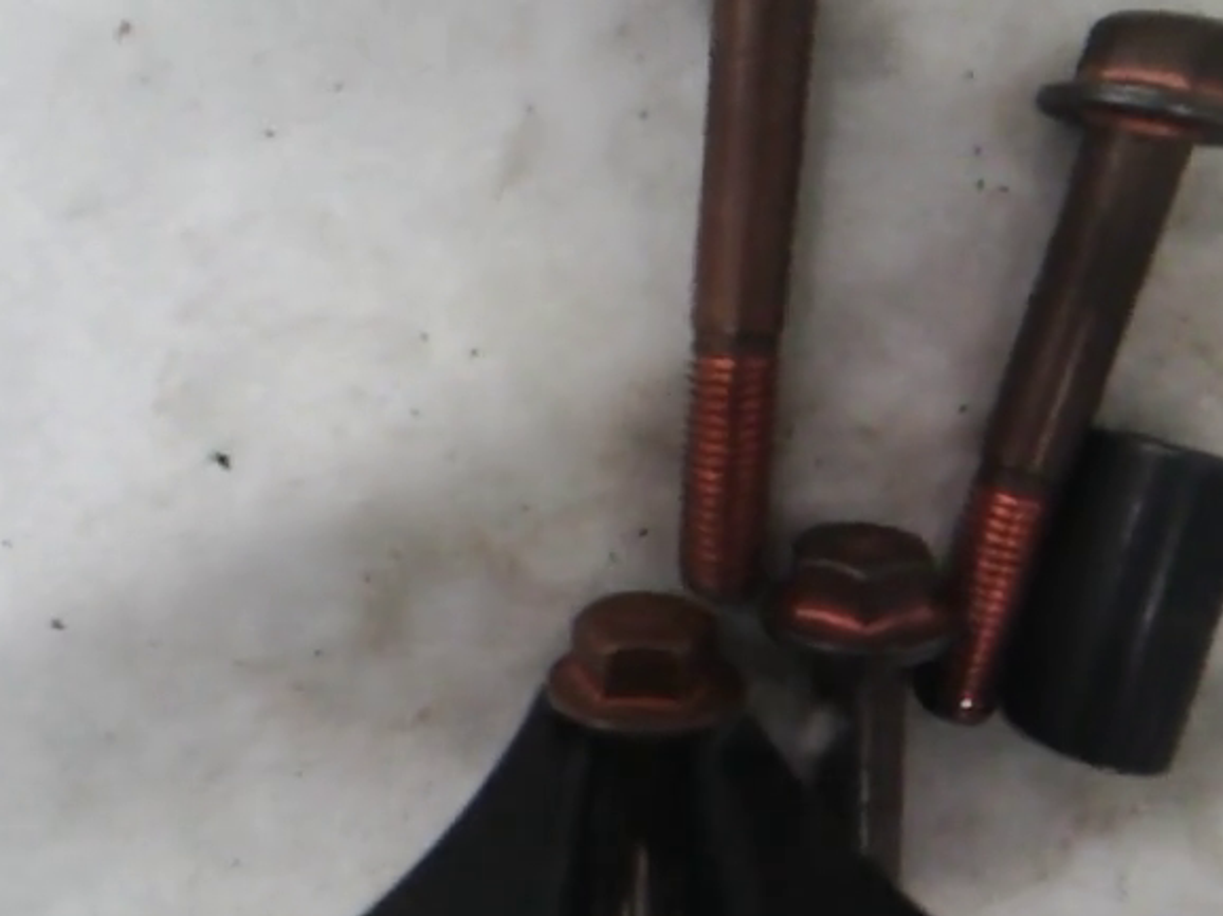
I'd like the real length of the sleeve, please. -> 3.3 cm
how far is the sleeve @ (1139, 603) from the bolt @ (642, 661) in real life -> 5.0 cm
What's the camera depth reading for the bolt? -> 10.3 cm
